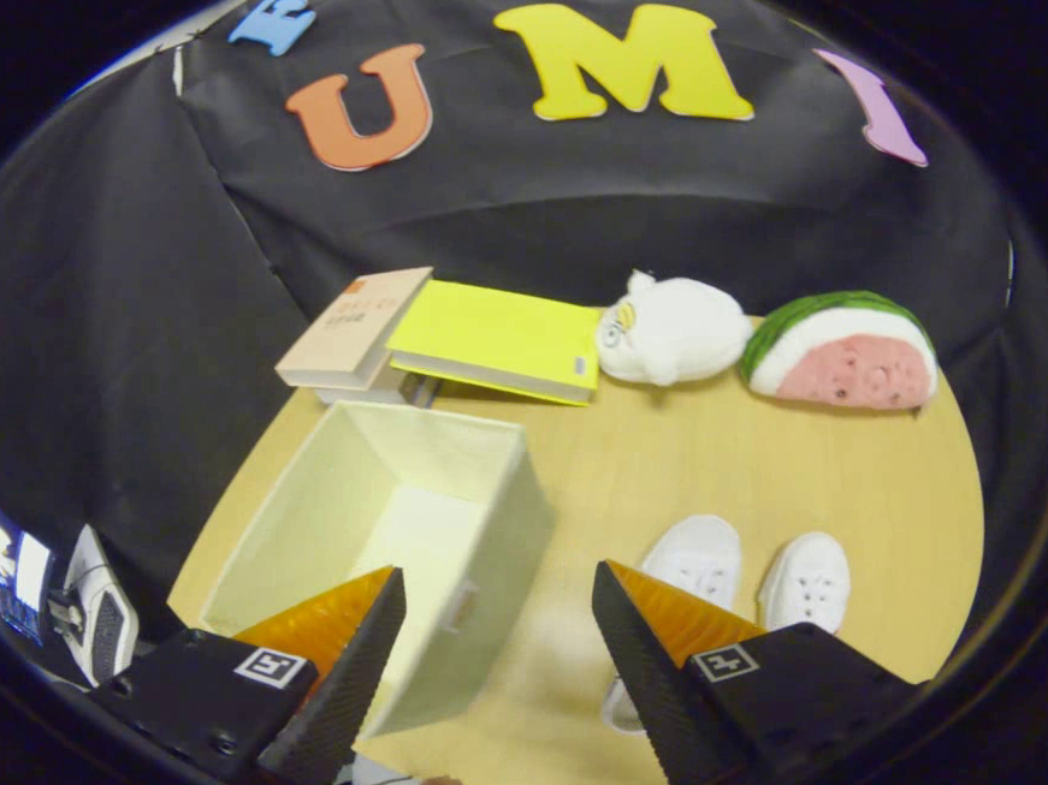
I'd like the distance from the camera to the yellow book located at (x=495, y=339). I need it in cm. 45.8
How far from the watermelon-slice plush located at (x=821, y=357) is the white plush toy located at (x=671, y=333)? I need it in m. 0.194
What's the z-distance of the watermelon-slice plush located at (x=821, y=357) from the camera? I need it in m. 0.324
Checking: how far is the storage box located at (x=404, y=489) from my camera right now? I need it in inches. 16.7
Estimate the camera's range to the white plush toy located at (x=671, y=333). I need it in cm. 38.7
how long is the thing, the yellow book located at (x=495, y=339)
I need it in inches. 9.7
